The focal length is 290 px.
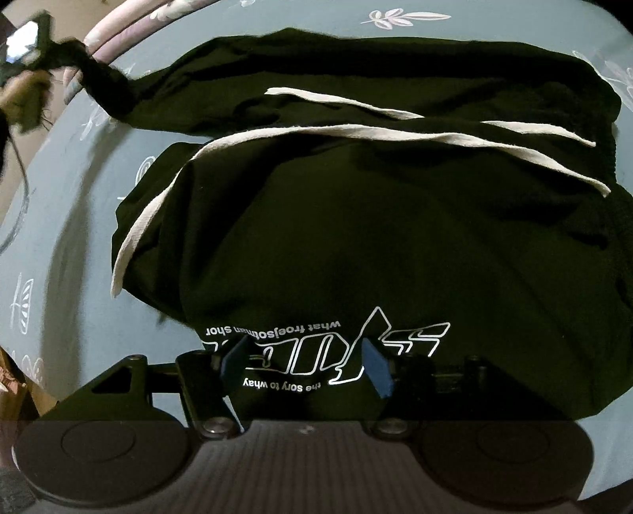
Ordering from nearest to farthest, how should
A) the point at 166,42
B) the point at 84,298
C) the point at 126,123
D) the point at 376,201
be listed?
the point at 376,201, the point at 84,298, the point at 126,123, the point at 166,42

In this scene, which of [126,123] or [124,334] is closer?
[124,334]

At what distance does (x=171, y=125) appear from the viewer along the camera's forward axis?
1.033ft

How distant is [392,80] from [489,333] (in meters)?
0.23

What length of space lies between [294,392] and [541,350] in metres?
0.15

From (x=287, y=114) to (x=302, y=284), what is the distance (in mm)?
161

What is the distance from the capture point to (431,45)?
0.20 m

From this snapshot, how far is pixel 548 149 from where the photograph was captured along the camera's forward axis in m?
0.14

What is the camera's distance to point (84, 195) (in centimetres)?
35.8

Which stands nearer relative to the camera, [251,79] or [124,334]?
[124,334]

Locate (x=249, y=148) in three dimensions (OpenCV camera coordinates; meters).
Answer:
(-0.031, -0.065, 0.143)

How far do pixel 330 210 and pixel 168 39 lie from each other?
2.697 ft

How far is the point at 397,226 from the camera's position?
14.7 cm

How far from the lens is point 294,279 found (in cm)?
14.1

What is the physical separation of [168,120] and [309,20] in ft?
0.88

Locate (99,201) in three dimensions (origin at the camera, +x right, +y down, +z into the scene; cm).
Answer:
(-29.2, -9.9, 32.9)

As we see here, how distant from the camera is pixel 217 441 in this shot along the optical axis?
0.05 metres

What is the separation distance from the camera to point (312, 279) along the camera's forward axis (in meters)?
0.14

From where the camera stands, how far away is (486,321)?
0.14m

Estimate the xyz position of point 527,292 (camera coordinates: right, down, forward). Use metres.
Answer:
(0.127, 0.011, 0.137)

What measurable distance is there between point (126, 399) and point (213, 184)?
0.11 meters

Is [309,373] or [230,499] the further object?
[309,373]

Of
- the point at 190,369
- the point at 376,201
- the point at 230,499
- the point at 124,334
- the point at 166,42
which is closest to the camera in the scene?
the point at 230,499
